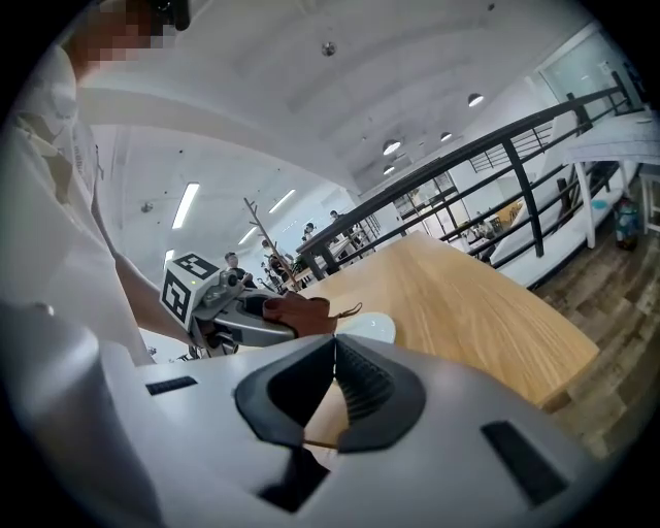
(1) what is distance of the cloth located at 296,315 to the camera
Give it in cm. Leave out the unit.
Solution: 17.9
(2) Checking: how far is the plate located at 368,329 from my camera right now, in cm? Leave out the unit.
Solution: 27.5
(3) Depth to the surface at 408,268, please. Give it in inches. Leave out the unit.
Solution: 16.8
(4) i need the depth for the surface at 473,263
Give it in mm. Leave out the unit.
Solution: 255
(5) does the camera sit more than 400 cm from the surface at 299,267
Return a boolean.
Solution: False
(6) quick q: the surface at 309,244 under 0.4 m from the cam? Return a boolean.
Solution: False
